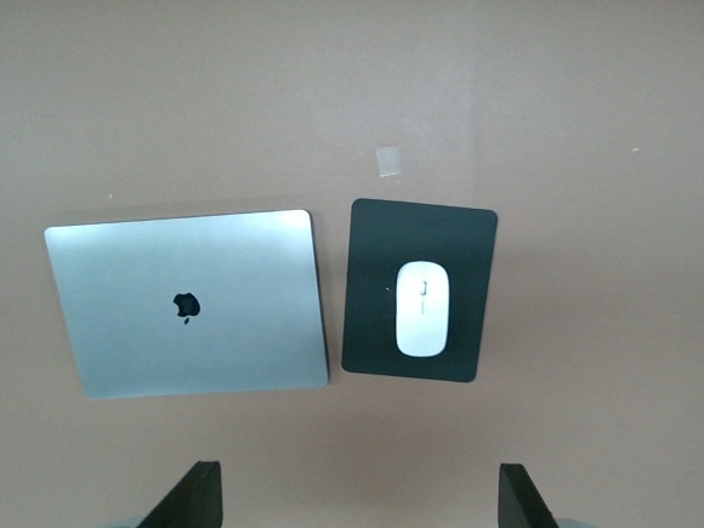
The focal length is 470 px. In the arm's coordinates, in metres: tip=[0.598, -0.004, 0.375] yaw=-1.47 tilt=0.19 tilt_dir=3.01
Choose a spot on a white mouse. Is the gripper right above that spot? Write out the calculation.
White mouse: pixel (424, 282)
Going straight down, the gripper lands at: (396, 260)
Error right in the image ≈ 0.031 m
Error up in the image ≈ -0.021 m
Image right, in the arm's axes = (cos(yaw), sin(yaw)) = (cos(-1.47), sin(-1.47)) = (0.101, -0.995)
Image up, in the arm's axes = (-sin(yaw), cos(yaw)) = (0.995, 0.101)
Move = error right × image right + error up × image up = 0.031 × (0.101, -0.995) + (-0.021) × (0.995, 0.101) = (-0.018, -0.033) m
Goal = tip + move = (0.598, -0.004) + (-0.018, -0.033) = (0.580, -0.037) m
Distance to move = √((-0.018)² + (-0.033)²) = 0.038 m
Lined up (within 0.02 m)? 0.038 ≥ 0.02, so no
